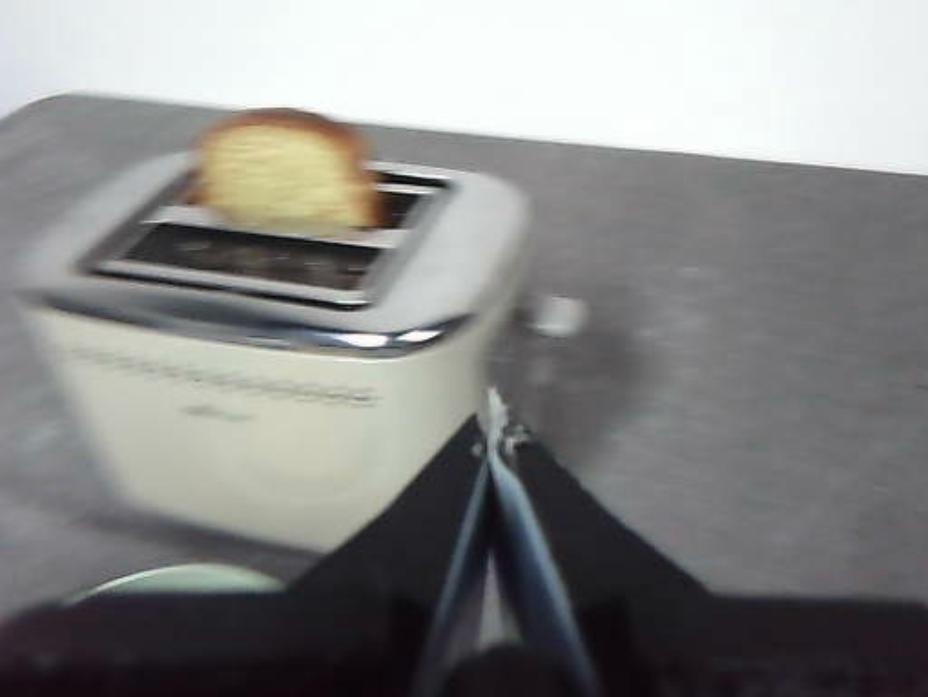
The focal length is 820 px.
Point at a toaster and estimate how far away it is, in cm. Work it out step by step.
Pixel: (263, 382)
Edge pixels: (25, 311), (485, 373)
Span in pixels = √((485 − 25)² + (373 − 311)²) = 464 px
Physical span ≈ 22.6 cm
Depth = focal length × physical span ÷ span in pixels = 820 × 22.6 ÷ 464 = 39.9 cm
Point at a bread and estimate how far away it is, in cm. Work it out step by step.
Pixel: (279, 168)
Edge pixels: (199, 163), (370, 174)
Span in pixels = √((370 − 199)² + (174 − 163)²) = 171 px
Physical span ≈ 8.9 cm
Depth = focal length × physical span ÷ span in pixels = 820 × 8.9 ÷ 171 = 42.7 cm
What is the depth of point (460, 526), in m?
0.095
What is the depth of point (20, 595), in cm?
46.5
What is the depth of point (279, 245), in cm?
40.7
